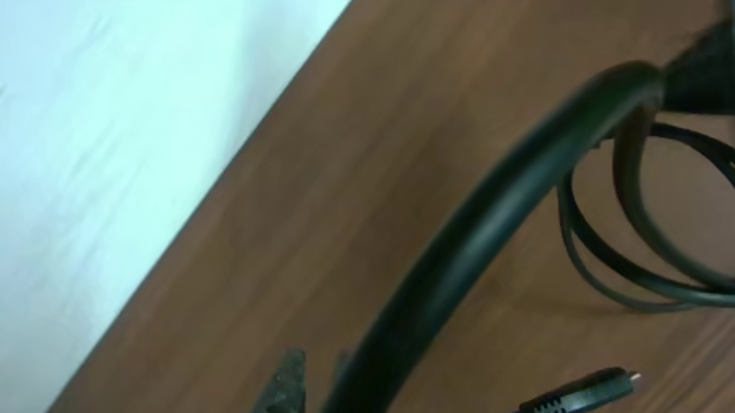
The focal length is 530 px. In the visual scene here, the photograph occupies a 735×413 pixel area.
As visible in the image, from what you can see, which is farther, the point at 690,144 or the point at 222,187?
the point at 222,187

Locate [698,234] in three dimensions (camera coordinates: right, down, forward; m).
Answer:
(0.223, 0.018, 0.372)

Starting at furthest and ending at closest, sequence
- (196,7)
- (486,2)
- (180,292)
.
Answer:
(180,292) → (486,2) → (196,7)

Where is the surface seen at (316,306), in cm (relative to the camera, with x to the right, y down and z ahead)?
(-4.4, 8.5, 44.7)

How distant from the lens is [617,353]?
14.64 inches

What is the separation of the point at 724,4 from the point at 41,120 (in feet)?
1.606

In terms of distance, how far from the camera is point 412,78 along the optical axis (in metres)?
0.465

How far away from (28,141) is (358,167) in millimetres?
254

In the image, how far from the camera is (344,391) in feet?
0.211

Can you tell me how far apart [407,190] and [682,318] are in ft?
0.695

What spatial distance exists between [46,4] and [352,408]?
32.4 centimetres

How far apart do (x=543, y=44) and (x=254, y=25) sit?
0.776ft

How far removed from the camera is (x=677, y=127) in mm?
390

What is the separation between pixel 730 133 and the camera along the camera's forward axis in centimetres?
37.9

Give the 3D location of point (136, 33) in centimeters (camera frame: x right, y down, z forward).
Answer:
(-15.8, -11.9, 34.5)

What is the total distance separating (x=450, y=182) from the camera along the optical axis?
0.434m

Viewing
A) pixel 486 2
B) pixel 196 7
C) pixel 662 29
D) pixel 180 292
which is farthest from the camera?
pixel 180 292

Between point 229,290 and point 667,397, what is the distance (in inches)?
13.61

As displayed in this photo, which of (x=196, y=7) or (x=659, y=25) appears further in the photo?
(x=659, y=25)

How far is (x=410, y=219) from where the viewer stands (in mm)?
438

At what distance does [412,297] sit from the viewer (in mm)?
63

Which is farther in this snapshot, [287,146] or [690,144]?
[287,146]

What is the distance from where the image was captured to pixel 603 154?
1.325 ft
